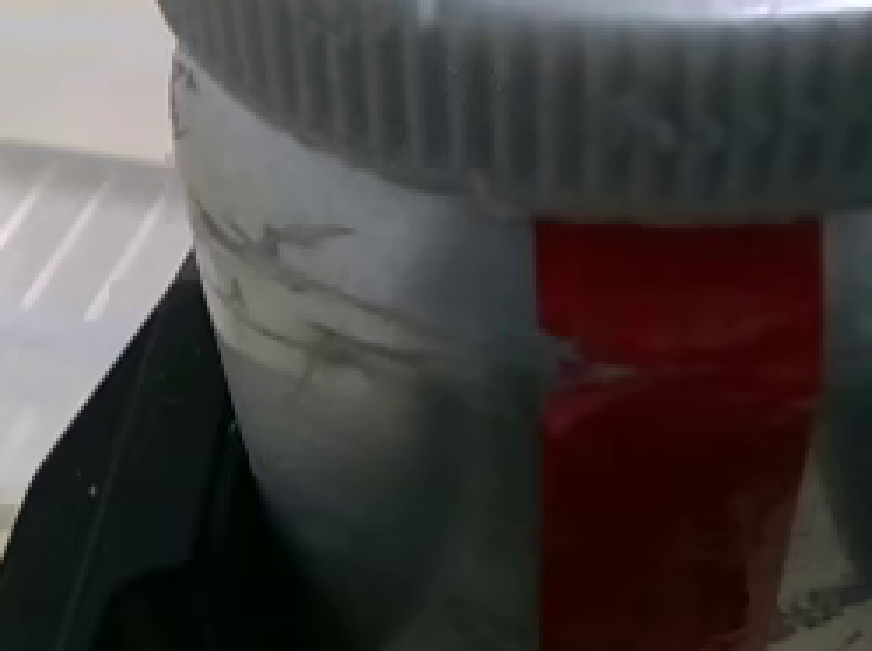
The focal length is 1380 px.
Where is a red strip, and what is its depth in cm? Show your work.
Position in the image: (677, 421)
Opposite edges: (541, 498), (796, 498)
Apparent span = 796 - 541 = 255 px
Actual span: about 1.3 cm
Depth = focal length * actual span / apparent span = 1380 * 1.3 / 255 = 7.0 cm
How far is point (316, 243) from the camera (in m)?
0.068
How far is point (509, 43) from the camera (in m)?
0.055
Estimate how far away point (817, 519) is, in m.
0.072
